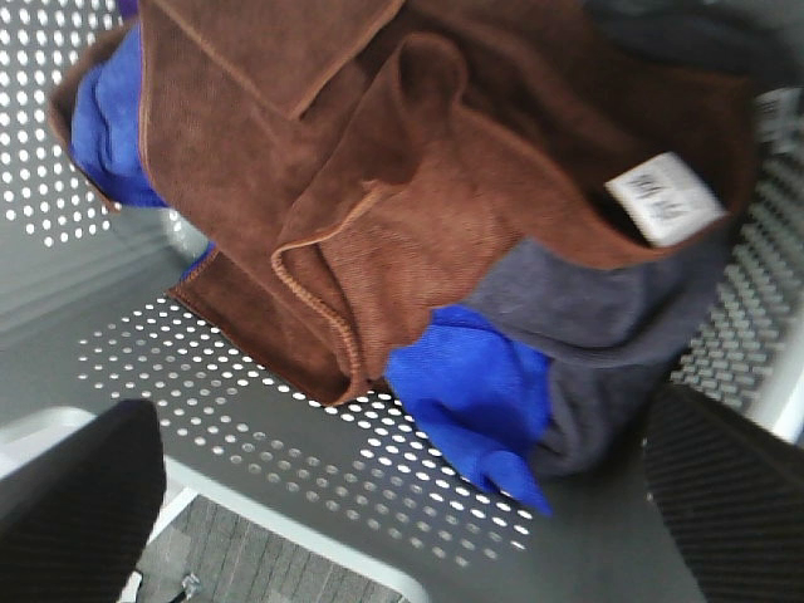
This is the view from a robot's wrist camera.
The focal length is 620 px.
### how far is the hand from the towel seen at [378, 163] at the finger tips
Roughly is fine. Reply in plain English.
Distance from the fingertips to the towel seen at [378, 163]: 7 inches.

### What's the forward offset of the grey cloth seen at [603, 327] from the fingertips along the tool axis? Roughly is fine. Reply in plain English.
Along where the gripper points, the separation between its tips and the grey cloth seen at [603, 327] is 6 inches.

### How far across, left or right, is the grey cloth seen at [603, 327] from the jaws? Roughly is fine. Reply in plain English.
Lining my fingers up with the grey cloth seen at [603, 327] takes a sideways move of 4 inches right.

